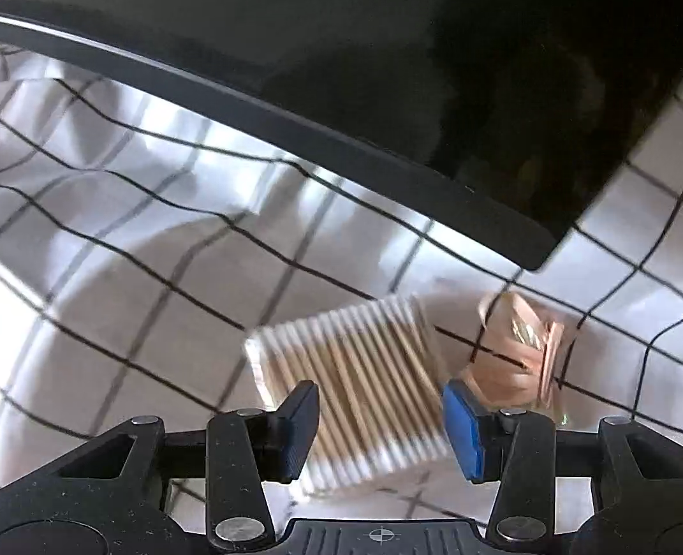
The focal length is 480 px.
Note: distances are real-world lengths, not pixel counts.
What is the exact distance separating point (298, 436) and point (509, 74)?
98 mm

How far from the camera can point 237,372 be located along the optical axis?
18.3cm

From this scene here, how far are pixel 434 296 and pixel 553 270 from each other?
54 mm

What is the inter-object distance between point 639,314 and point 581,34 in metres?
0.16

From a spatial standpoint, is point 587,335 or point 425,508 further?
point 587,335

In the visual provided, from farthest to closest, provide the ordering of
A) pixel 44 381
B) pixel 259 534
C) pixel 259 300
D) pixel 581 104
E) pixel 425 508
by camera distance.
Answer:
pixel 259 300 → pixel 425 508 → pixel 44 381 → pixel 581 104 → pixel 259 534

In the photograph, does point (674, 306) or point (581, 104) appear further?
point (674, 306)

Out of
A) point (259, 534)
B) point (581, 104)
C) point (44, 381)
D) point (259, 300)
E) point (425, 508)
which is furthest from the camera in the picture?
point (259, 300)

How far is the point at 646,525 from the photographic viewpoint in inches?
2.02

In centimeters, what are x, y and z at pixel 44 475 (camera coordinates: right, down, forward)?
(-5.2, 3.4, 6.6)

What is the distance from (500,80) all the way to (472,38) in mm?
12

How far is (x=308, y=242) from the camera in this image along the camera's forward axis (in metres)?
0.20

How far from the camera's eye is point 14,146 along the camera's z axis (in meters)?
0.18

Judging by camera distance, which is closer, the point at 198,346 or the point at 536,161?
the point at 536,161

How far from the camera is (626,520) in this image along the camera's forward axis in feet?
0.17

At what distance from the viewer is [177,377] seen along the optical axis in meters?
0.18

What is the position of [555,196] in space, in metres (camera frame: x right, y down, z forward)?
(0.058, -0.022, 0.120)

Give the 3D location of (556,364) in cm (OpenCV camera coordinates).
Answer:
(9.4, 3.9, 19.2)

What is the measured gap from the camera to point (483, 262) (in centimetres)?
20.0

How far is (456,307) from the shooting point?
20.0 cm

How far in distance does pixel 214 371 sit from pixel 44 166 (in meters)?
0.12

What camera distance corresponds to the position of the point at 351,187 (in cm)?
19.5
